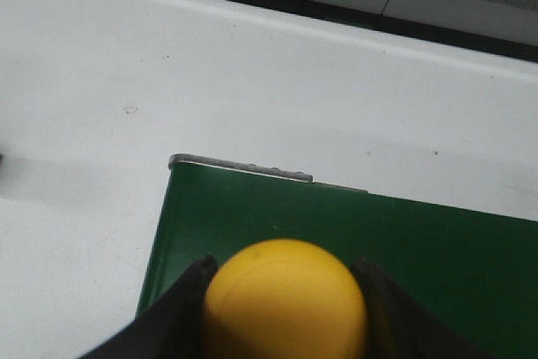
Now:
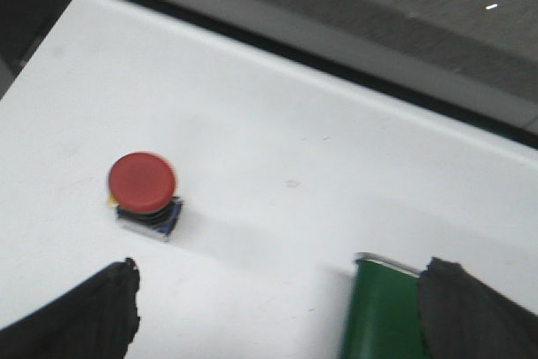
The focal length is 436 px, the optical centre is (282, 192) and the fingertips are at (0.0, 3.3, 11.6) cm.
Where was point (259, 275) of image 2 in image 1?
[96, 211]
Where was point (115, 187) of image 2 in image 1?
out of view
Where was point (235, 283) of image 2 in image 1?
[69, 224]
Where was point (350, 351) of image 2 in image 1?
[160, 251]
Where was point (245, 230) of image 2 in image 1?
[78, 167]
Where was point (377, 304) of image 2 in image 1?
[189, 203]
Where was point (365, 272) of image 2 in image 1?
[177, 174]
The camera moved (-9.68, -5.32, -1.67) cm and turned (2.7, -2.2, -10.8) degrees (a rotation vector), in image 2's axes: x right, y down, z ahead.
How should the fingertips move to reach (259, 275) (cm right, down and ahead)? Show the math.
Same point in image 1: (96, 211)
Lens distortion: small
Corrected for the turn = (96, 211) rotated by (-2.7, 2.2, 10.8) degrees = (113, 198)
Disparity in x = 113 - 259 = -146 px
Pixels from centre = 113 - 282 = -169 px
Depth = (focal length * move right - pixels from centre * move ahead) / disparity = (436 * (-9.68) - (-169) * (-1.67)) / (-146) = (-4220.48 - 282.23) / (-146) = -4502.71 / (-146) = 30.8 cm
Right of the camera = (x - centre x) * depth / focal length = (259 - 282) * 30.8 / 436 = -1.6 cm
Down from the camera = (y - centre y) * depth / focal length = (275 - 192) * 30.8 / 436 = 5.9 cm
Offset = (right, down, depth) - fingertips = (-1.6, 5.9, 30.8) - (0.0, 3.3, 11.6) = (-1.6, 2.6, 19.2) cm
Between the fingers? no
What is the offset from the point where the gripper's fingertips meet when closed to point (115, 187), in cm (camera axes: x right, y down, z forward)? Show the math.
Same point in image 1: out of view, so can't triangulate
Depth by eye ≈ 24.7 cm
Right of the camera = (x - centre x) * depth / focal length = (115 - 282) * 24.7 / 436 = -9.5 cm
Down from the camera = (y - centre y) * depth / focal length = (187 - 192) * 24.7 / 436 = -0.3 cm
Offset = (right, down, depth) - fingertips = (-9.5, -0.3, 24.7) - (0.0, 3.3, 11.6) = (-9.5, -3.6, 13.1) cm
Between the fingers? no
